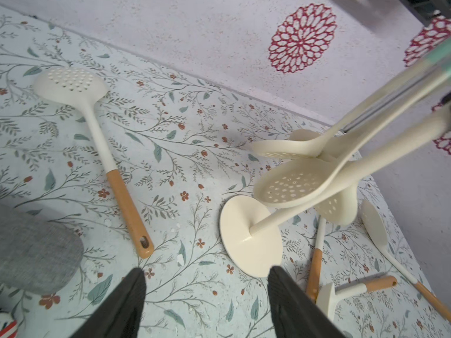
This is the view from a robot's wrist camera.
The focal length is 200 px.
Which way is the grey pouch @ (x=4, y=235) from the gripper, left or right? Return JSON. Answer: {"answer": "left"}
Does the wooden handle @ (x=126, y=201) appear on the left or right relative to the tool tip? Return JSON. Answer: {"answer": "left"}
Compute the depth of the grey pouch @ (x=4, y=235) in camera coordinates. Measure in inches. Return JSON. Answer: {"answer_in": 8.0}
